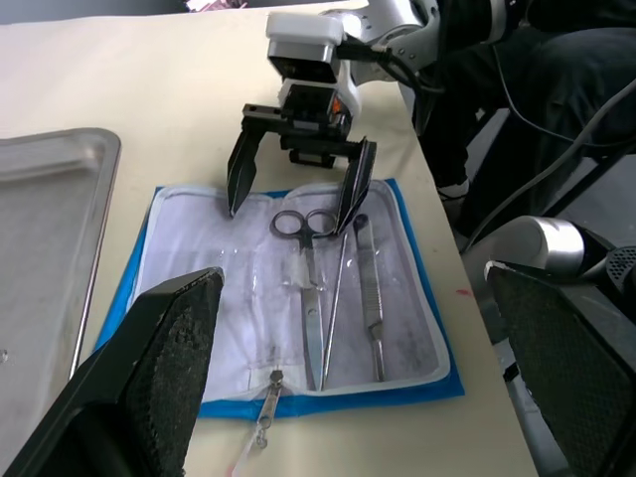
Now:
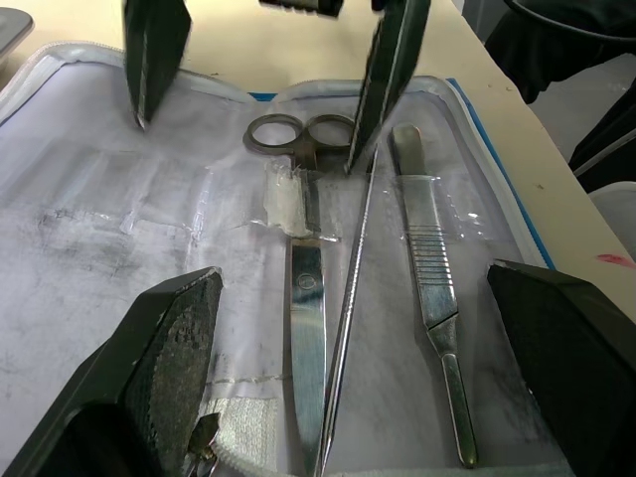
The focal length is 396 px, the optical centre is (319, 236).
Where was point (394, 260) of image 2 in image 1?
[355, 298]
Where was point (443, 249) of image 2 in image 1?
[378, 291]
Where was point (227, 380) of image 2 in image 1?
[280, 357]
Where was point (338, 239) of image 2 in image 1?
[326, 289]
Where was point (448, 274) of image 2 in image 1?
[379, 304]
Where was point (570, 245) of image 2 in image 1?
[444, 285]
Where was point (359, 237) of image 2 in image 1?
[337, 287]
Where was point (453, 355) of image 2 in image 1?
[379, 340]
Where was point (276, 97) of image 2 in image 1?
[286, 196]
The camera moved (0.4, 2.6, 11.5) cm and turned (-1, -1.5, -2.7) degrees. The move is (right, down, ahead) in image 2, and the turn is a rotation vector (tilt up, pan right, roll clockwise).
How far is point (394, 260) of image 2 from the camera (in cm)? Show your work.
In image 1: (355, 298)
Lens distortion: small
With the camera's turn undone = (355, 298) rotated by (1, 1.5, 2.7) degrees = (363, 293)
Parallax in y = 293 - 260 = 33 px
Pixels from centre = 293 - 236 = 57 px
Depth = (focal length * move down - pixels from centre * move ahead) / parallax = (396 * 2.6 - 57 * 11.5) / 33 = (1029.6 - 655.5) / 33 = 374.1 / 33 = 11.3 cm
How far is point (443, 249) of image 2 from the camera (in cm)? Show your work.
In image 1: (378, 291)
Lens distortion: small
With the camera's turn undone = (378, 291) rotated by (1, 1.5, 2.7) degrees = (386, 287)
Parallax in x = 386 - 443 = -57 px
Pixels from centre = 386 - 319 = 67 px
Depth = (focal length * move right - pixels from centre * move ahead) / parallax = (396 * 0.4 - 67 * 11.5) / (-57) = (158.4 - 770.5) / (-57) = -612.1 / (-57) = 10.7 cm
